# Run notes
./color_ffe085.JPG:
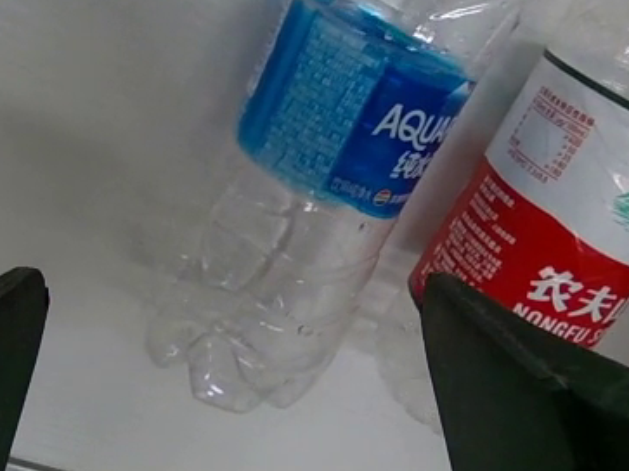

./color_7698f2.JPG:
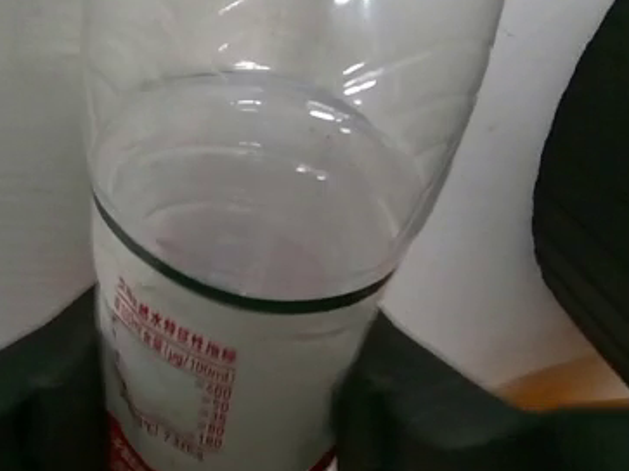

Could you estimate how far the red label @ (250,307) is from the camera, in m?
Roughly 0.084 m
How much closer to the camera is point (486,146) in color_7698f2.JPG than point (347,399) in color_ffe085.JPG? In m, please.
0.126 m
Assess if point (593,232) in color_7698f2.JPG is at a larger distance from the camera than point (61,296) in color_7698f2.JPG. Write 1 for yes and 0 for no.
1
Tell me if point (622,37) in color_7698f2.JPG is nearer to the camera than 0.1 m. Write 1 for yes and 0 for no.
0
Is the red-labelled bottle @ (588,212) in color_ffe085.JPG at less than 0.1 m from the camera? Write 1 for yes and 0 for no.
0
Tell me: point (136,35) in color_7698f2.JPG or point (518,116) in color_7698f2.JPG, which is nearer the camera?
Point (136,35) in color_7698f2.JPG
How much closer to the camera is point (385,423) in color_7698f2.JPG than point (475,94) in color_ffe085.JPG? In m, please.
0.156 m
